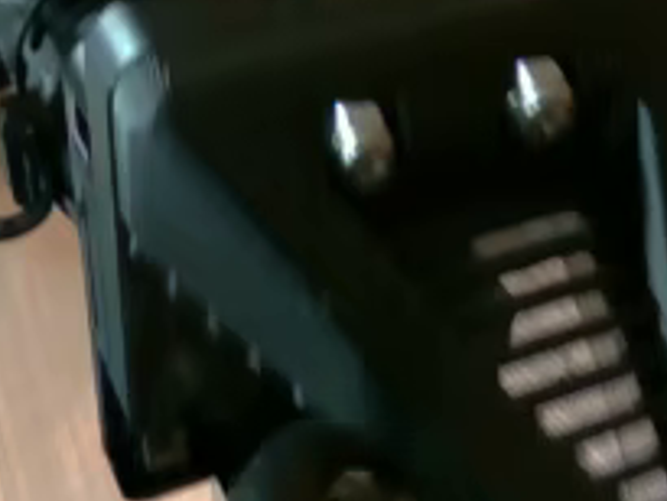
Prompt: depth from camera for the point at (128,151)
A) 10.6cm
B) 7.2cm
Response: A

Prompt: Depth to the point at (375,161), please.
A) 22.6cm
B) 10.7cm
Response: B

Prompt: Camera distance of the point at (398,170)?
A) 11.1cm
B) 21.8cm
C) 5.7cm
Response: A

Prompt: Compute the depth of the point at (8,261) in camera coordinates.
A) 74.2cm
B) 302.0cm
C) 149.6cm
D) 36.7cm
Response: A

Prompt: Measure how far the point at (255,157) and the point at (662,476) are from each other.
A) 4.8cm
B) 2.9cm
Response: A

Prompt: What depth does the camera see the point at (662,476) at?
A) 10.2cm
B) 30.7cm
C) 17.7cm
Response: A

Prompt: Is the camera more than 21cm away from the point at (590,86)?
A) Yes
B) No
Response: B

